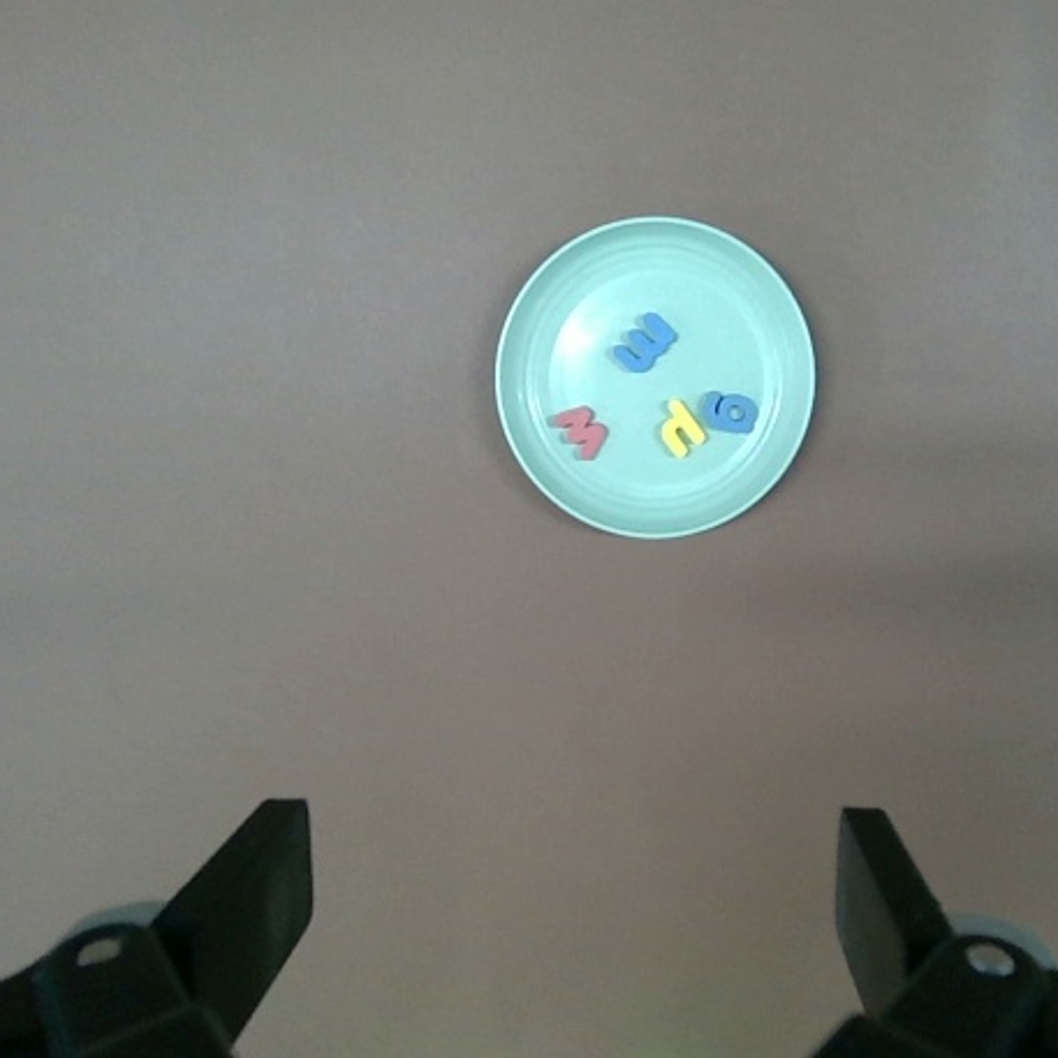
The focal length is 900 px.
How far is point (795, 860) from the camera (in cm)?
64.4
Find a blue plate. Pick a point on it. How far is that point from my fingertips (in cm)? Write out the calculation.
Where the fingertips would meet: at (575, 851), depth ≈ 16.4 cm
Blue plate: at (654, 353), depth ≈ 57.4 cm
Ahead = object depth - fingertip depth = 57.4 - 16.4 = 41.0 cm
Right of the fingertips ≈ 2.4 cm
Down from the fingertips ≈ -16.4 cm
Straight-line distance = √(ahead² + right² + down²) = √(41.0² + 2.4² + (-16.4)²) = 44.2 cm
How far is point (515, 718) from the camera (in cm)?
62.9
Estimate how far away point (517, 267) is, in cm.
57.5
